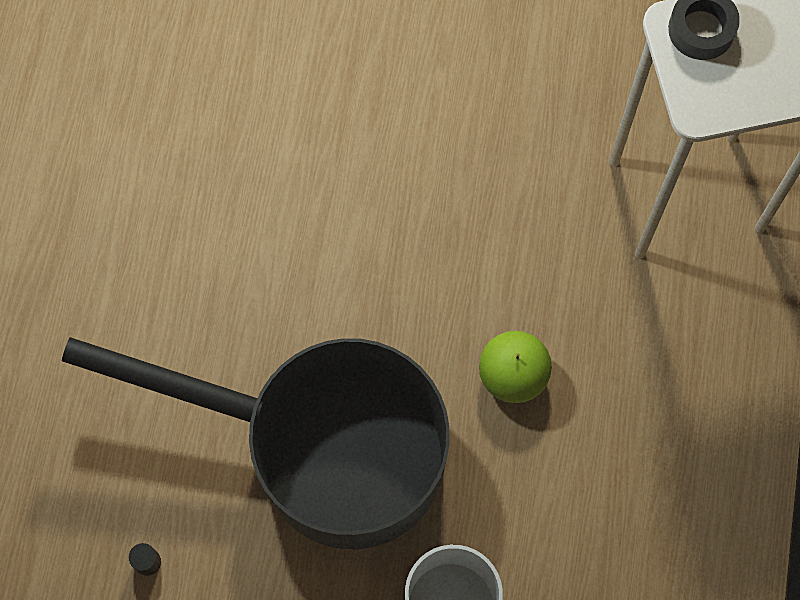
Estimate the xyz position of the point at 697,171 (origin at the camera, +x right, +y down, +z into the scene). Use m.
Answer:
(0.283, -0.122, 1.547)

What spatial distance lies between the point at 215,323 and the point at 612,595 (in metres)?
0.436

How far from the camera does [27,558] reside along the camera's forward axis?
4.721ft

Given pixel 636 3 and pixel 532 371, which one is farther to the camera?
pixel 636 3

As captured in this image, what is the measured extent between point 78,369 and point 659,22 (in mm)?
613

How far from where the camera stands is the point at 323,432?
1.468 metres

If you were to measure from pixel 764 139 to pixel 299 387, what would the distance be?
1.656 feet

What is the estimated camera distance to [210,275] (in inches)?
59.74

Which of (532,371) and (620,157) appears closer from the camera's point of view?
(532,371)

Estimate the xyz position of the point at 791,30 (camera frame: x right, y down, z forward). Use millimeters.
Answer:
(303, -209, 1260)

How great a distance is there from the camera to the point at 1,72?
158.1 centimetres

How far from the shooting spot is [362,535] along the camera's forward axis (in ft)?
4.460

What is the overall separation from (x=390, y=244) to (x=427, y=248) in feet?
0.115

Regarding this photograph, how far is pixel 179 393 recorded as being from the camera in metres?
1.377

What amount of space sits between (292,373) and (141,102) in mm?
333

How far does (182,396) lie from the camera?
1378mm

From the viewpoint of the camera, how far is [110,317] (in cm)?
150.6

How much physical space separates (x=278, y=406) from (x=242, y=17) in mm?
400

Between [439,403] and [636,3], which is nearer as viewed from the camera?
[439,403]

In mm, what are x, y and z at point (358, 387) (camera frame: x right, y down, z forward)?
(-38, 80, 1480)

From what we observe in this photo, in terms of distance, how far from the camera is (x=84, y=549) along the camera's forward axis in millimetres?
1441
